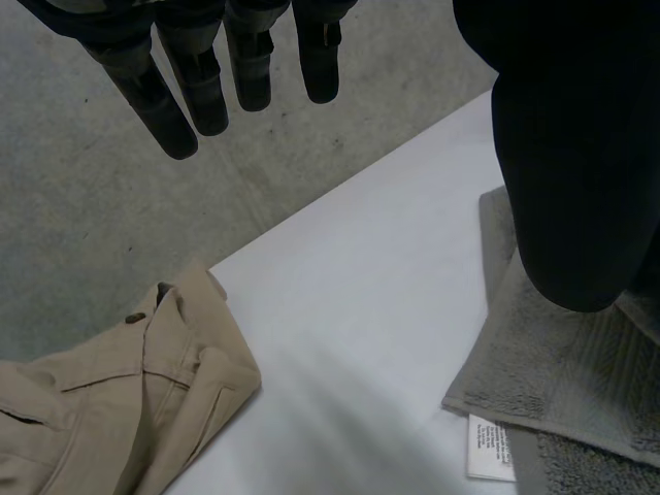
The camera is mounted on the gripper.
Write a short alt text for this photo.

A black robotic hand reaches over a white surface with fabric items lying on it.

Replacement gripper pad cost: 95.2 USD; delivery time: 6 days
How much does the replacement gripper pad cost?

The replacement gripper pad costs 95.2 USD.

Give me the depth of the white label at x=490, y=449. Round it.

22 cm

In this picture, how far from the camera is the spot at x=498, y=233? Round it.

40 cm

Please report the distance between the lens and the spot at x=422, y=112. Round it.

88 cm

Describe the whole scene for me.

A white surface runs diagonally across the view, with a tan garment at the lower left and gray textured cloth at the lower right. Black robotic fingers reach in from the top, and a large dark shape covers the upper right. A plain gray floor is visible beyond the edge of the surface.

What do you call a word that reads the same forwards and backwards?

A palindrome

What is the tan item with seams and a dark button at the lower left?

A piece of clothing, possibly a jacket

